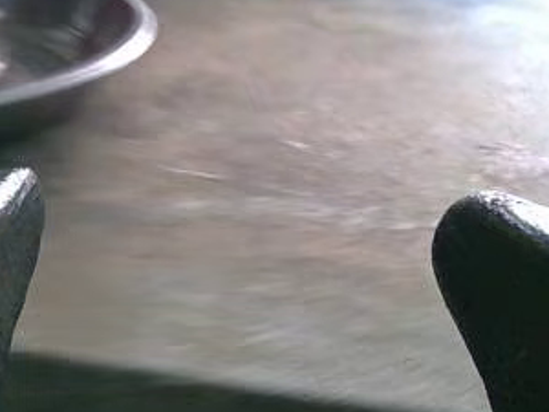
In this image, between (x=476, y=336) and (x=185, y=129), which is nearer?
(x=476, y=336)

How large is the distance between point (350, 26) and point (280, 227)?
204mm

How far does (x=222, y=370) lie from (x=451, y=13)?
12.66 inches

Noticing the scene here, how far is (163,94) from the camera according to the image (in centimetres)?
28.3

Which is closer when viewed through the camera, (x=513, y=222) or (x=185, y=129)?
(x=513, y=222)

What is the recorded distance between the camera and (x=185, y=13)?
15.02 inches

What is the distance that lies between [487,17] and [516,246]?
36.2 cm

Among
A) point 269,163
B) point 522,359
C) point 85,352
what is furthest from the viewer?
point 269,163

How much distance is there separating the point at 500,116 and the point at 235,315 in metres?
0.164

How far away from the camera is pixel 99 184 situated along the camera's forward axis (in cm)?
22.1

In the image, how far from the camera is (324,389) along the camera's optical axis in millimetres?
157

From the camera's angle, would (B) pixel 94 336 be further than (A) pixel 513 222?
Yes

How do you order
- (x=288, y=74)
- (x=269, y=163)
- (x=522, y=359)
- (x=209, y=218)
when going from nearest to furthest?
1. (x=522, y=359)
2. (x=209, y=218)
3. (x=269, y=163)
4. (x=288, y=74)

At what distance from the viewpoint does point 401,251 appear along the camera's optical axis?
0.675 feet

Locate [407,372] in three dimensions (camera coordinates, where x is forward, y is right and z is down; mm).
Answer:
(164, 27, 35)

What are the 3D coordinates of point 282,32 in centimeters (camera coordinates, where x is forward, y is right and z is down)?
(36.9, 0.4, -8.7)

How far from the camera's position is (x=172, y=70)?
305 mm

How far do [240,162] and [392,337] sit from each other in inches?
3.49

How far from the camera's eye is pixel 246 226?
209 millimetres

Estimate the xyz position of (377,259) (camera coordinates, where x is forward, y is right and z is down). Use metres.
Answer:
(0.201, 0.026, 0.014)

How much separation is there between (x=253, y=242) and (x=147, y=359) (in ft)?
0.175

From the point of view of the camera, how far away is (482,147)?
267mm

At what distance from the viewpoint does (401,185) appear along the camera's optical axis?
23.8cm
